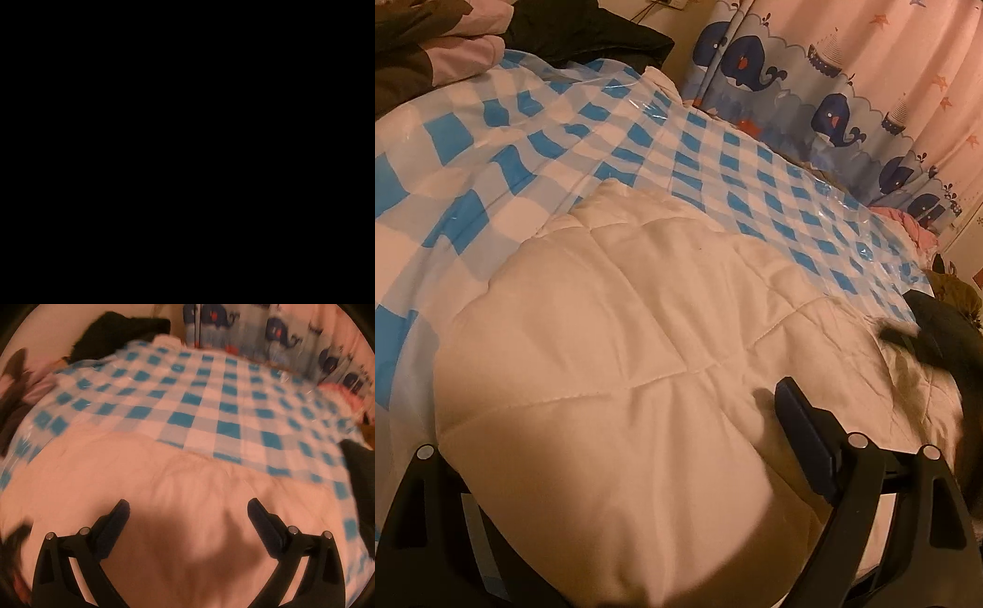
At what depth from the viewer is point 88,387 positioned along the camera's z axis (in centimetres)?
38.7

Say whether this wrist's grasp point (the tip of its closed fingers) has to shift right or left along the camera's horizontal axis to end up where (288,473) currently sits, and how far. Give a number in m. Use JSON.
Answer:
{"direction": "right", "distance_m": 0.206}

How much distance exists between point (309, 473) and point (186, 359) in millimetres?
612

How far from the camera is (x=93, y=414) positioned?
1.051ft

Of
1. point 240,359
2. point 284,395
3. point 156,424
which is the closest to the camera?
point 156,424

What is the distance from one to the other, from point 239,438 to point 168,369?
0.418 meters

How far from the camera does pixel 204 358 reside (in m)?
0.526

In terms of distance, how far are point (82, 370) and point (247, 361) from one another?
748 mm

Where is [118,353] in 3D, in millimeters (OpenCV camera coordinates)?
(-337, -512, 486)

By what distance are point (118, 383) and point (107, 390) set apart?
50 millimetres

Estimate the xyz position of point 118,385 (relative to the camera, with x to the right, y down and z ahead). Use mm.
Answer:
(-246, -264, 416)

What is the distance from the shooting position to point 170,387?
0.426 metres

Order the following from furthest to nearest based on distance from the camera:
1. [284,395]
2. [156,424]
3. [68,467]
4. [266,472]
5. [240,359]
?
[240,359]
[284,395]
[156,424]
[266,472]
[68,467]

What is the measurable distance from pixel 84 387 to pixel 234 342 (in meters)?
0.842

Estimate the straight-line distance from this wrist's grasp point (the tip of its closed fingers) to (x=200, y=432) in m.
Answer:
0.194

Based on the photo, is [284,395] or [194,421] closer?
[194,421]

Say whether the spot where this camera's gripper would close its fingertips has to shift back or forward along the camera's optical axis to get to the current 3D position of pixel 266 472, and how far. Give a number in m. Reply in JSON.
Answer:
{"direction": "forward", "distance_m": 0.120}

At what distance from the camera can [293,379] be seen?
0.453 m

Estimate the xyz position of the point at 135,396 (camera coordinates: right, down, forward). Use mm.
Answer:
(-160, -193, 384)

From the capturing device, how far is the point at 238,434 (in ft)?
1.014

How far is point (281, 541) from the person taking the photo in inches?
2.38

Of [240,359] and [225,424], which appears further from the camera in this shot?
[240,359]

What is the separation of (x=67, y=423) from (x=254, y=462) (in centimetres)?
47.1

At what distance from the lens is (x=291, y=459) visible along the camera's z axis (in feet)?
0.876

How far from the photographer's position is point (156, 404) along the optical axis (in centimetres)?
36.0

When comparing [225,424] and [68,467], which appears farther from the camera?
[225,424]

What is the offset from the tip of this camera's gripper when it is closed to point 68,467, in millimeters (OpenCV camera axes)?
(-211, -24, 58)
